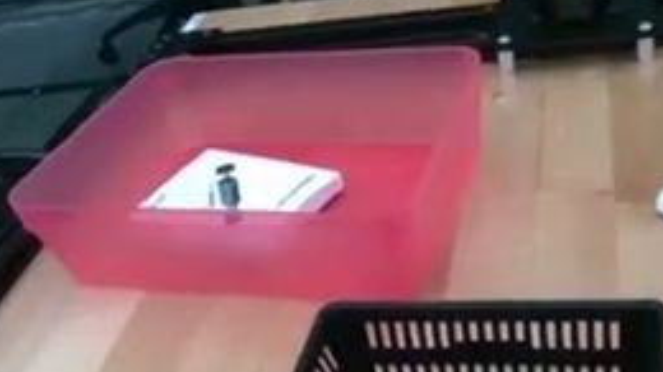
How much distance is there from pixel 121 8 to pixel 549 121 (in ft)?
11.160

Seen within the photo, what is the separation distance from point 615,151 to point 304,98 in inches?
8.65

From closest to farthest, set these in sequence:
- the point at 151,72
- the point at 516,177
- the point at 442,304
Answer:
the point at 442,304 → the point at 516,177 → the point at 151,72

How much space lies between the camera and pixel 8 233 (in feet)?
1.927

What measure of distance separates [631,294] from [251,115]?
1.052 ft

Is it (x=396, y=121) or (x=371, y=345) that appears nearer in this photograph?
(x=371, y=345)

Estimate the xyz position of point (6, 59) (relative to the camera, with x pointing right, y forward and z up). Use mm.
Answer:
(-1272, 3548, 486)

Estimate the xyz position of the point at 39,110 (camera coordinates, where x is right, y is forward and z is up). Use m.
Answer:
(-0.987, 3.032, 0.246)

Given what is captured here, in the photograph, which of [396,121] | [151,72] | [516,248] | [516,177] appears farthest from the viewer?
[151,72]

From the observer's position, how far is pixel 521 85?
63.0 centimetres

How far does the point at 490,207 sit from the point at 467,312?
0.160m

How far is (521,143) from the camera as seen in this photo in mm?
559

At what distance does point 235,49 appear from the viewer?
0.792m

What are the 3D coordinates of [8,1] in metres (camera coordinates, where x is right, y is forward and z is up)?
(-1.372, 3.890, 0.781)

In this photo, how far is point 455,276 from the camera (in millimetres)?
460

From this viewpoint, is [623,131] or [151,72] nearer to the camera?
[623,131]

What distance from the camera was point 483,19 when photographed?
2.327 ft

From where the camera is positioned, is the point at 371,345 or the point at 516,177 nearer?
the point at 371,345

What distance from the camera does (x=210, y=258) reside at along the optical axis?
1.563ft

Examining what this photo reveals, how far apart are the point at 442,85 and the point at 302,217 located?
171mm

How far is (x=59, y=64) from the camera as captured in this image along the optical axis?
3.375 metres

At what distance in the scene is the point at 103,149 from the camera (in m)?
0.580

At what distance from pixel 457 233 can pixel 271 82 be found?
19.4cm
